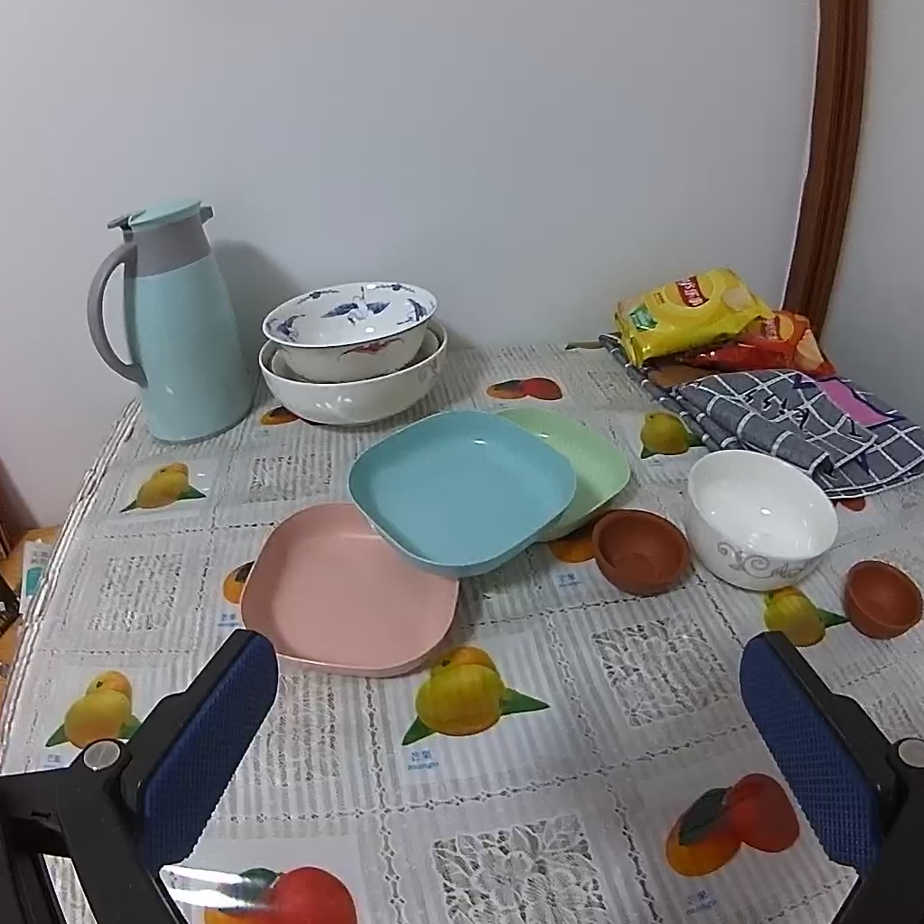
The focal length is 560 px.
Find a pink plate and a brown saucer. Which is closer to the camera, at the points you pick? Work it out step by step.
Pink plate: at (336, 601), depth ≈ 35.9 cm
Brown saucer: at (642, 552), depth ≈ 40.3 cm
Depths: 35.9 < 40.3
Closer: pink plate
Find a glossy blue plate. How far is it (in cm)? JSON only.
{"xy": [462, 490], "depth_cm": 40.1}
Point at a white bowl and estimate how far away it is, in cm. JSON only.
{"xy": [757, 519], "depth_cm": 41.5}
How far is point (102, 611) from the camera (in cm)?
32.8
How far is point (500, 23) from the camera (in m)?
0.47
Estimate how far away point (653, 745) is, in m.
0.29
